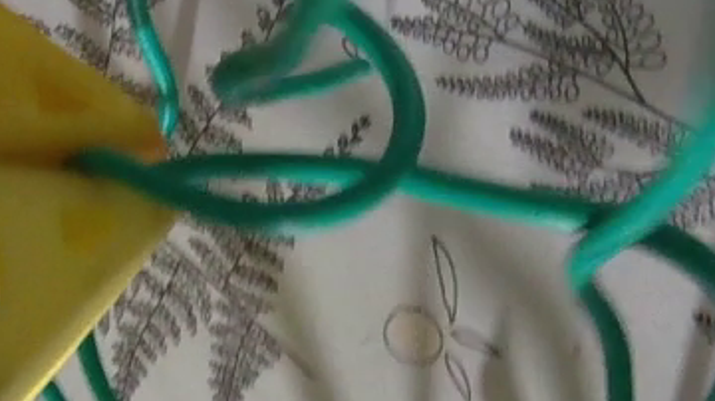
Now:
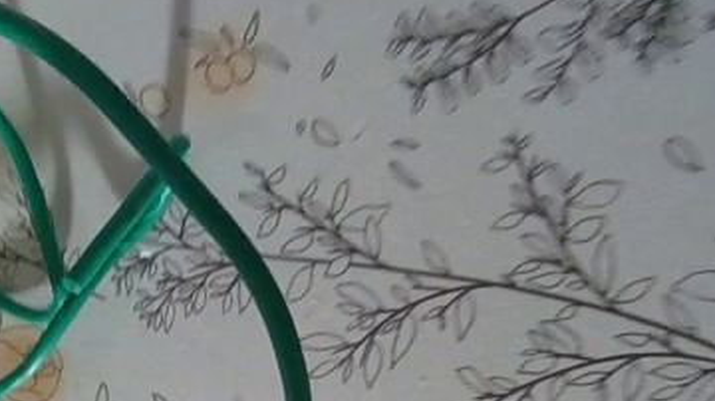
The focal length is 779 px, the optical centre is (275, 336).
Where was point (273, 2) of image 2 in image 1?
out of view
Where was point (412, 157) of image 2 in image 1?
out of view
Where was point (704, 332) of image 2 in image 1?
out of view
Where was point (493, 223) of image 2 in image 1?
out of view
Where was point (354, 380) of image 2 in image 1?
out of view
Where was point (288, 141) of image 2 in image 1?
out of view
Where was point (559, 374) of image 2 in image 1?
out of view
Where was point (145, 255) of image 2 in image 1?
out of view
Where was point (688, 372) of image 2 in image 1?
out of view
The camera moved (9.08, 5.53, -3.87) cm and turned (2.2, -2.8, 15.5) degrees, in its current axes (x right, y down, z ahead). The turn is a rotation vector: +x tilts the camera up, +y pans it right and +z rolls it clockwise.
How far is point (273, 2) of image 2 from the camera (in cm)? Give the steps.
In image 1: out of view, so can't triangulate
Depth by eye ~ 11.9 cm
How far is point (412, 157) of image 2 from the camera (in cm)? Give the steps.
In image 1: out of view, so can't triangulate
Depth by eye ~ 11.5 cm
